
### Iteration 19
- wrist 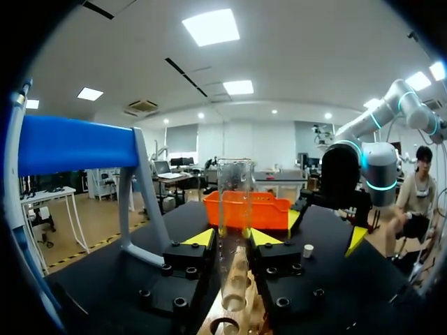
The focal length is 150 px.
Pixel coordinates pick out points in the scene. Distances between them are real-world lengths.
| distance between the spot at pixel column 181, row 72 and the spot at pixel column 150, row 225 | 8.9 ft |

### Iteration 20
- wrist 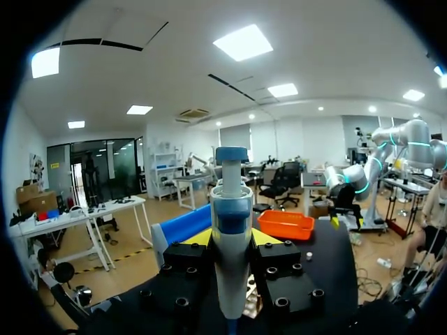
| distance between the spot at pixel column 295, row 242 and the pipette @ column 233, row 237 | 2.3 ft |
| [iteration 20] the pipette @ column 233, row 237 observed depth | 0.3 ft |
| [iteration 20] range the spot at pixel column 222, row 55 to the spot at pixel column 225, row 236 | 7.5 ft |
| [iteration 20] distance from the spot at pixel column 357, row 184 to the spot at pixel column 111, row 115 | 15.5 ft |
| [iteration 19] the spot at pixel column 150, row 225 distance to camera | 1.4 ft |
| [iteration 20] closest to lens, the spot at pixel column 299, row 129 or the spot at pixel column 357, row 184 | The spot at pixel column 357, row 184 |
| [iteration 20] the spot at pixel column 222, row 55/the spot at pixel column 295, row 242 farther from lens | The spot at pixel column 222, row 55 |
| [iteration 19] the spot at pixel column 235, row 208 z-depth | 0.3 ft |
